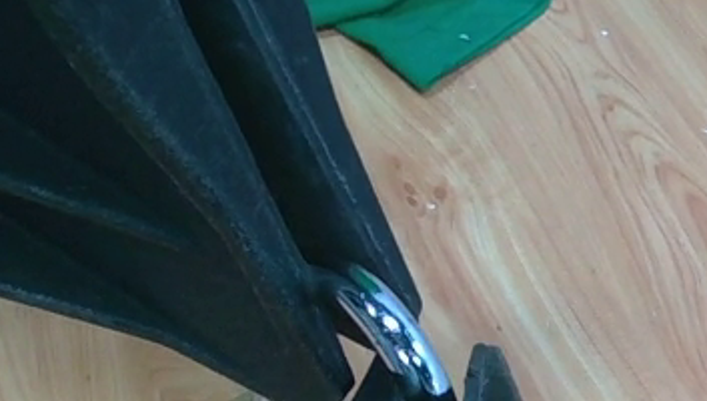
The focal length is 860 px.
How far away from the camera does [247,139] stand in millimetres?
121

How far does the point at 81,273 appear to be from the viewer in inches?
5.29

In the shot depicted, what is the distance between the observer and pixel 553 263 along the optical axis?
27.7cm

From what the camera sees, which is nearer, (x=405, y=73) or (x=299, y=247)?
(x=299, y=247)

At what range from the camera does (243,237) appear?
11.3 cm

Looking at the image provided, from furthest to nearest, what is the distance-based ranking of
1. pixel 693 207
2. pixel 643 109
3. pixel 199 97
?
pixel 643 109
pixel 693 207
pixel 199 97

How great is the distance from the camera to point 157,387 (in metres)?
0.235

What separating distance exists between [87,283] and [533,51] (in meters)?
0.239

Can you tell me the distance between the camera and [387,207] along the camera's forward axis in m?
0.280

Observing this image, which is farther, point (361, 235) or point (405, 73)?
point (405, 73)

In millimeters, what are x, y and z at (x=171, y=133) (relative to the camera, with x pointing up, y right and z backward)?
(7, -20, -102)

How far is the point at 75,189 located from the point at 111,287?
0.022 m

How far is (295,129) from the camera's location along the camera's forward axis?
0.120 m

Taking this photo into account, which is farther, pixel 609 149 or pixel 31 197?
pixel 609 149

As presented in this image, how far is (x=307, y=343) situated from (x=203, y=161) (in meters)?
0.033

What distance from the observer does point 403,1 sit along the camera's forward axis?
12.91 inches

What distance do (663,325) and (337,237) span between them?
0.179 meters

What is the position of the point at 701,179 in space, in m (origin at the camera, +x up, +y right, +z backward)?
(0.008, 0.130, -0.309)

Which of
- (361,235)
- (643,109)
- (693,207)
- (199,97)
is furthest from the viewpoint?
(643,109)

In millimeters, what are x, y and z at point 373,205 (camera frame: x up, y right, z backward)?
(-1, 3, -132)

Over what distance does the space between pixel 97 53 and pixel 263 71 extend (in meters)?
0.027

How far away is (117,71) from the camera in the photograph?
0.094 meters

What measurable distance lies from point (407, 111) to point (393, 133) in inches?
0.47
